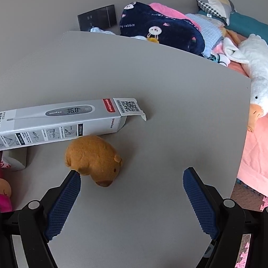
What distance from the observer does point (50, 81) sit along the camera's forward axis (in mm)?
228

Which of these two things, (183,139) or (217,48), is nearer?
(183,139)

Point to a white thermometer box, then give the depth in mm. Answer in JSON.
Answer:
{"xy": [52, 121], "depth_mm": 122}

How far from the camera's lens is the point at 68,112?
0.434 ft

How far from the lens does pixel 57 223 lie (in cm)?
7.1

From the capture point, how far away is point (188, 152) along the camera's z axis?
0.493ft

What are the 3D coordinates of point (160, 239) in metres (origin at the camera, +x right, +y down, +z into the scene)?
(0.021, 0.083, 0.106)

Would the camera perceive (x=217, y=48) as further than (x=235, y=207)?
Yes

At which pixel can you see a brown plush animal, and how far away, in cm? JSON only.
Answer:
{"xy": [93, 160], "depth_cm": 11.9}

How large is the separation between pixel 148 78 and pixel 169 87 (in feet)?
0.111

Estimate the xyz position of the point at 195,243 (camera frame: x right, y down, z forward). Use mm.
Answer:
(50, 89, 102)

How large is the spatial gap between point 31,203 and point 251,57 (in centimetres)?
99.7

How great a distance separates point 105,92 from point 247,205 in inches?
40.23

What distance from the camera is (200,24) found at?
2.269ft

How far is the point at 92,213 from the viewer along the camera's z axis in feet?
0.391

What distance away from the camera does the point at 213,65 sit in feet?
0.787

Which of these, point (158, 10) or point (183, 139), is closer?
point (183, 139)

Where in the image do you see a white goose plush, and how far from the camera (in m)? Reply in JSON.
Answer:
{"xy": [258, 71], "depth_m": 0.580}

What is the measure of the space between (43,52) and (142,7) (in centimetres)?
37.2

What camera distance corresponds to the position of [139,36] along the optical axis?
1.222 feet
